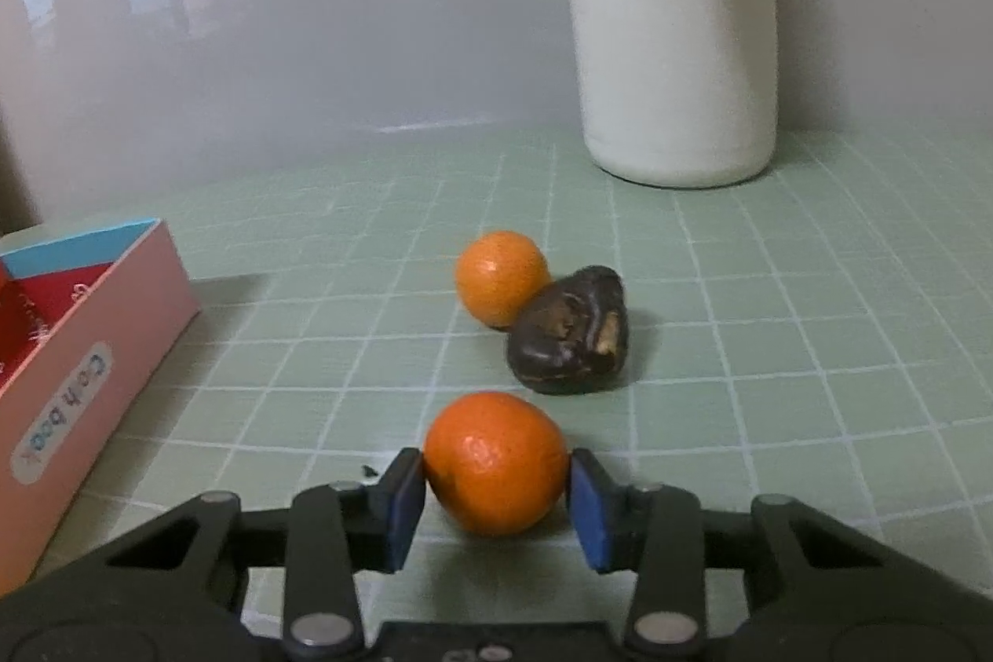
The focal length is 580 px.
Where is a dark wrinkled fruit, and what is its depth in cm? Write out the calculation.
Pixel: (569, 337)
Edge pixels: (507, 337), (627, 325)
Span in the image = √((627 - 507)² + (337 - 325)²) = 121 px
Physical span ≈ 4.3 cm
Depth = focal length · physical span / span in the image = 580 · 4.3 / 121 = 20.6 cm
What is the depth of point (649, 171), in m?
0.331
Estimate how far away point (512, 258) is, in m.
0.226
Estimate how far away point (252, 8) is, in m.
0.418
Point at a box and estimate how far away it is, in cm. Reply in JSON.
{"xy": [41, 347], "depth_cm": 17.7}
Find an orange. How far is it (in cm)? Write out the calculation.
Pixel: (494, 457)
Edge pixels: (443, 409), (546, 513)
Span in the image = √((546 - 443)² + (513 - 409)²) = 146 px
Physical span ≈ 3.5 cm
Depth = focal length · physical span / span in the image = 580 · 3.5 / 146 = 13.9 cm
